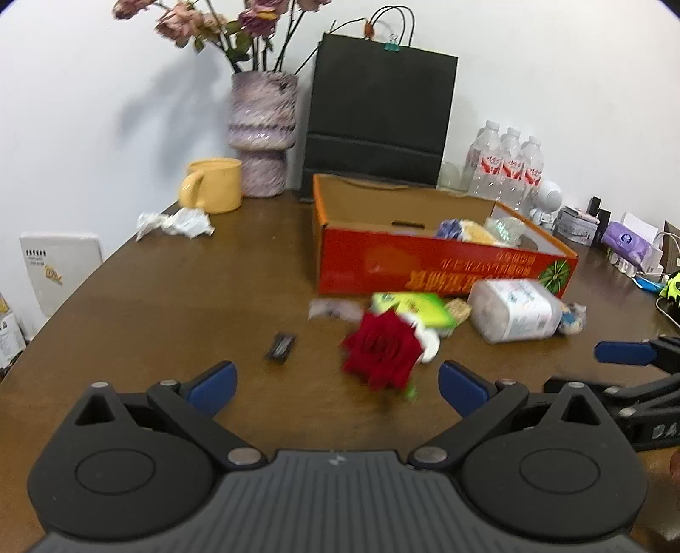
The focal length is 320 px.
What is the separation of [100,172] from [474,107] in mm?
929

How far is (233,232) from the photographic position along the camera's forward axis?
42.3 centimetres

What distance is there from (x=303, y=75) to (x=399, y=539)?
698mm

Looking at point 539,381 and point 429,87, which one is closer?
point 539,381

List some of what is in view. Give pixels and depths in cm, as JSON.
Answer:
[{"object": "plain white wall", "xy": [106, 85], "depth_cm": 50.1}]

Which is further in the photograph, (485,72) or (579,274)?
(485,72)

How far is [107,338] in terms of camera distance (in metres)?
0.21

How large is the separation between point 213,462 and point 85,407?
0.152 feet

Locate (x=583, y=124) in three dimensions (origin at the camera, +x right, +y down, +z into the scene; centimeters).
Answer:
(67.1, -43.8, 58.8)

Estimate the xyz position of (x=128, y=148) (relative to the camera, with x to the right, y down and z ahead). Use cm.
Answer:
(-50.7, -33.0, 59.4)

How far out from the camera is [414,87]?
1.580ft

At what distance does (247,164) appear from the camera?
1.787 feet

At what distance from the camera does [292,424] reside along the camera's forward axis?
0.600 ft

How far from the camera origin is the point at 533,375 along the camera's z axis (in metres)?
0.24

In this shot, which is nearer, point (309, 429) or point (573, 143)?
point (309, 429)

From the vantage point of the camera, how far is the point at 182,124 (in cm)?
58.7

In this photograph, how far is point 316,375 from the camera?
222mm

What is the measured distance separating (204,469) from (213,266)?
0.31 meters
